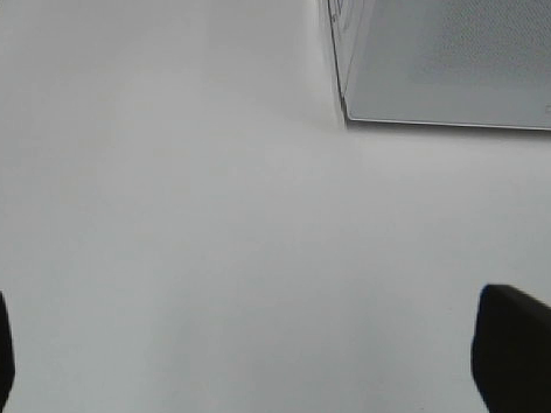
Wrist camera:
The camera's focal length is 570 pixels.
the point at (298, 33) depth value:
24.5 inches.
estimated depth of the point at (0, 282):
15.9 inches.
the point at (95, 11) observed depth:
24.9 inches.
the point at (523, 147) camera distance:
20.6 inches.
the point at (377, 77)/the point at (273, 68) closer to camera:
The point at (377, 77).
